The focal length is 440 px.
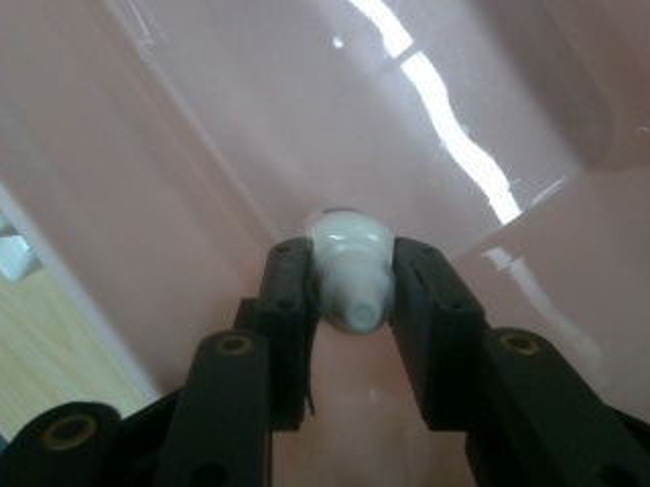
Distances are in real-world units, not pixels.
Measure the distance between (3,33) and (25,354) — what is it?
171mm

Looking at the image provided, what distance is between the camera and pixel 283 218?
193 millimetres

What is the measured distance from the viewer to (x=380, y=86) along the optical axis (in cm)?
18.3

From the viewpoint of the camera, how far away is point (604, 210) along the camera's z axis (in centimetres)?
14.7

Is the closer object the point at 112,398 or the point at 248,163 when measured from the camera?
the point at 248,163

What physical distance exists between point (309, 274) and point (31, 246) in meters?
0.054

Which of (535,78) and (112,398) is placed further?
(112,398)

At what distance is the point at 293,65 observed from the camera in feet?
0.599

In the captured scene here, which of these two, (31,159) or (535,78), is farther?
(535,78)

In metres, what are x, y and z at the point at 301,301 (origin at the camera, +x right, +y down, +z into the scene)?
(-0.004, 0.010, 0.077)

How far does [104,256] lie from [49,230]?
1.2cm

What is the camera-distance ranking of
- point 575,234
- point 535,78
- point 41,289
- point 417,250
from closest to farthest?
point 417,250 → point 575,234 → point 535,78 → point 41,289

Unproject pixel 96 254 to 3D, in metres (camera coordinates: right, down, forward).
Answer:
(-0.042, 0.002, 0.079)

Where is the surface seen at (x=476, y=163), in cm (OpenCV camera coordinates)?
(6.3, -3.4, 18.8)

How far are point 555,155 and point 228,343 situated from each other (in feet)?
0.556

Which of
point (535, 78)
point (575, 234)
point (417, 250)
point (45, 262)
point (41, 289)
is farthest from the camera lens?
point (41, 289)

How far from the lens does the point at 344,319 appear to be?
9.3cm

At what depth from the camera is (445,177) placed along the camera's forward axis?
0.189 meters

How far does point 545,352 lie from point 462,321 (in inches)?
0.50

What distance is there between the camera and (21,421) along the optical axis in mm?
217

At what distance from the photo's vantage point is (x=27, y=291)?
206 millimetres

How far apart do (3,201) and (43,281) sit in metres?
0.162

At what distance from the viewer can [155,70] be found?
0.184 m
